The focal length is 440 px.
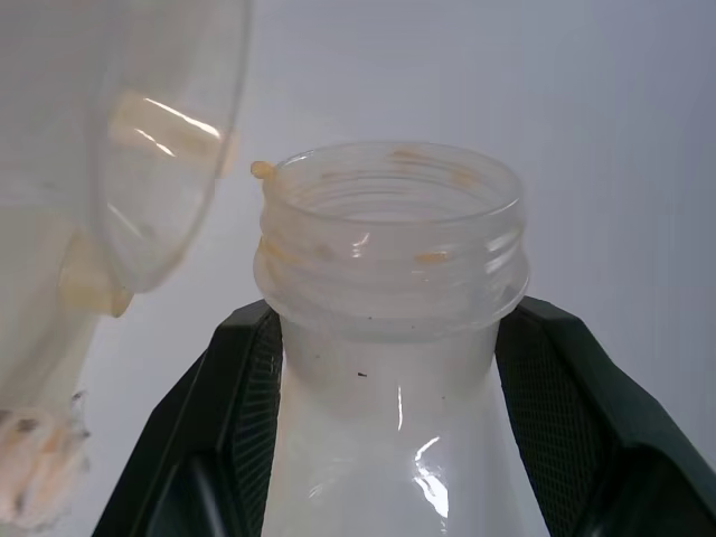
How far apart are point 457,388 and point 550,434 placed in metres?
0.026

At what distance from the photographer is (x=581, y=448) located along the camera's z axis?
6.4 centimetres

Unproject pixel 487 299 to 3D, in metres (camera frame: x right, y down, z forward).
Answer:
(0.026, 0.006, 0.082)

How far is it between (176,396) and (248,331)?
0.015 m

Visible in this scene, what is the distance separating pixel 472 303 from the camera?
0.081 meters

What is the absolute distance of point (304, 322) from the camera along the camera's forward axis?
8.0 centimetres

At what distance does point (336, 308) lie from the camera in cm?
7.8

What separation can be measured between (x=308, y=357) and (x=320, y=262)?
0.021m

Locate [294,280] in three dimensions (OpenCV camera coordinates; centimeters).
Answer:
(-1.0, 0.2, 8.1)

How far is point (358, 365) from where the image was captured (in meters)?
0.084

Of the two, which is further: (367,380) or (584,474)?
(367,380)

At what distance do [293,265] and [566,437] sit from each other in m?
0.053

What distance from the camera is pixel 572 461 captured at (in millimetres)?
66

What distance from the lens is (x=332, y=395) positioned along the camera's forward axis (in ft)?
0.312

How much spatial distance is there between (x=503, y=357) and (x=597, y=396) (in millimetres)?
23

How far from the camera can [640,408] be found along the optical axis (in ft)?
0.202

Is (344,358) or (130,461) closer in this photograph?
(130,461)

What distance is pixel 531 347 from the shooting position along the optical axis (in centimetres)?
7.8

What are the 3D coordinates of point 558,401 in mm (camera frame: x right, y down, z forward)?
(33, 21, 69)
